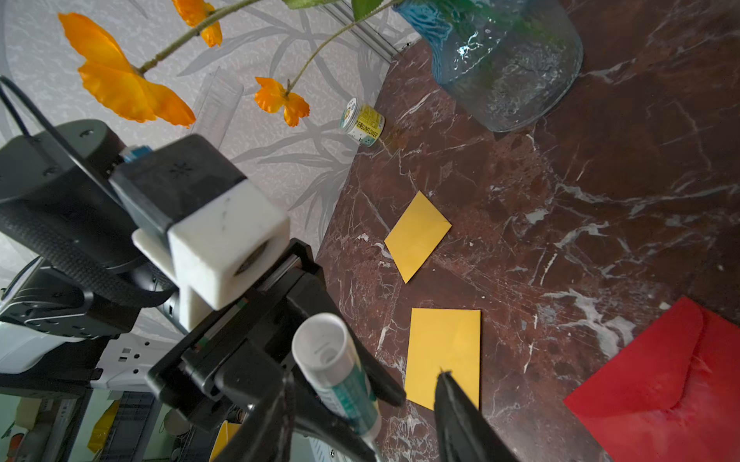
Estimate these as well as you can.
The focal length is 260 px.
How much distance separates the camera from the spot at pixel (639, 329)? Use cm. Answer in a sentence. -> The spot at pixel (639, 329) sits 19.9 cm from the camera.
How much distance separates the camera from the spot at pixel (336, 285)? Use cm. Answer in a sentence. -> The spot at pixel (336, 285) sits 60.3 cm from the camera.
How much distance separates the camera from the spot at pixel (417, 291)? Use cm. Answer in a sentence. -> The spot at pixel (417, 291) sits 39.2 cm from the camera.
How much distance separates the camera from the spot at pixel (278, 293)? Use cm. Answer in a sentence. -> The spot at pixel (278, 293) sits 14.3 cm from the camera.
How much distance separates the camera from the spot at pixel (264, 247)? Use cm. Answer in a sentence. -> The spot at pixel (264, 247) sits 8.4 cm from the camera.
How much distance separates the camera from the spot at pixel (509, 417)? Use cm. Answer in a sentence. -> The spot at pixel (509, 417) sits 24.6 cm from the camera.
